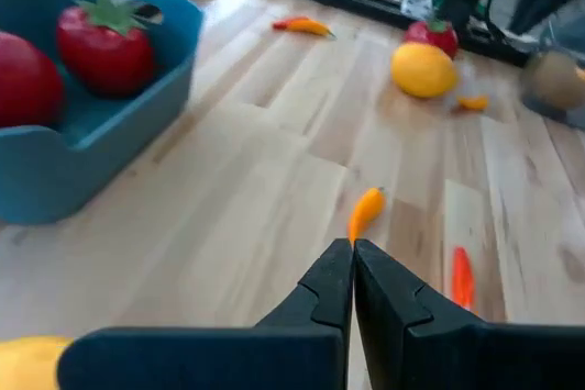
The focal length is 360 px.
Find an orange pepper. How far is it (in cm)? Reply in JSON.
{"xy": [370, 204], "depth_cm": 27.0}
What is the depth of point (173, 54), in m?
0.307
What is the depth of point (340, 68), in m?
0.436
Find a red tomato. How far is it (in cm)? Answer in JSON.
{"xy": [433, 32], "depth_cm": 42.1}
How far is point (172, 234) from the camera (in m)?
0.227
